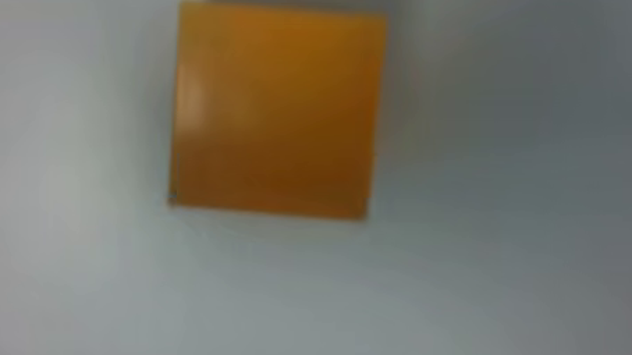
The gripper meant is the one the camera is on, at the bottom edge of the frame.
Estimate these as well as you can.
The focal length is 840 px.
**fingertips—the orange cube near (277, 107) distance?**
It measures 5.3 cm.

